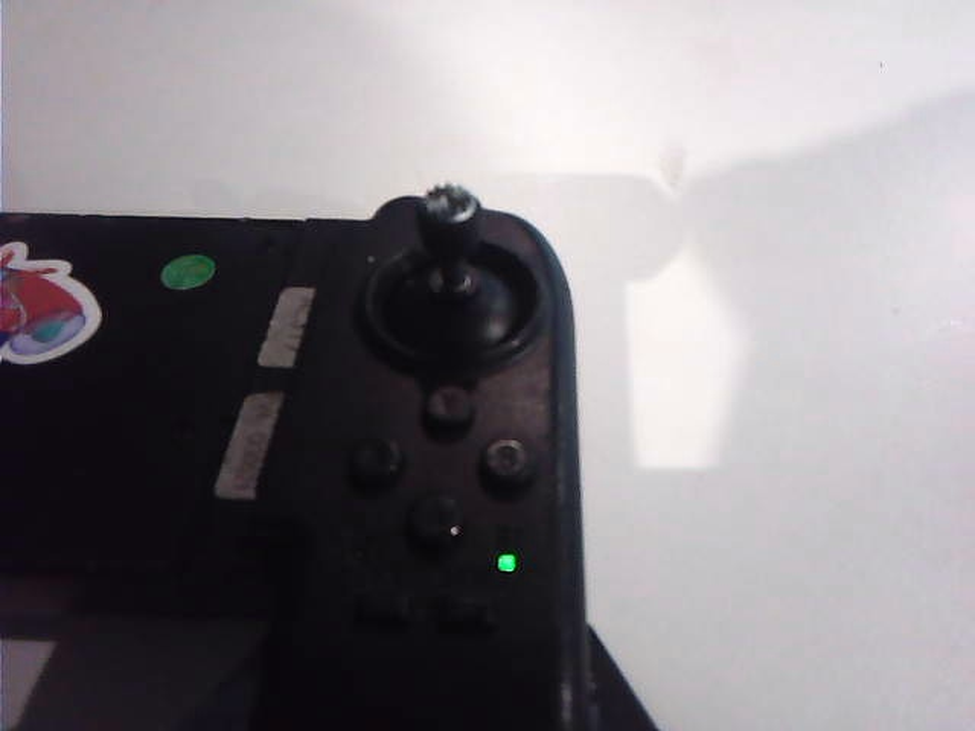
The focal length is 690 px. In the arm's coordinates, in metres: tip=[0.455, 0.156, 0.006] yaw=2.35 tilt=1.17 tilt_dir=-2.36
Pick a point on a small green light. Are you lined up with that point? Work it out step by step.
Small green light: at (506, 565)
Going straight down, the gripper lands at: (431, 632)
Error right in the picture: about 0.011 m
Error up in the picture: about 0.002 m
Picture right, in the arm's axes = (cos(yaw), sin(yaw)) = (cos(2.35), sin(2.35)) = (-0.703, 0.711)
Picture up, in the arm's axes = (-sin(yaw), cos(yaw)) = (-0.711, -0.703)
Move = error right * picture right + error up * picture up = 0.011 * (-0.703, 0.711) + 0.002 * (-0.711, -0.703) = (-0.009, 0.006) m
New position = tip + move = (0.455, 0.156) + (-0.009, 0.006) = (0.446, 0.162) m
Length of the move = sqrt((-0.009)^2 + 0.006^2) = 0.011 m
Lined up (within 0.02 m)? 0.011 < 0.02, so yes
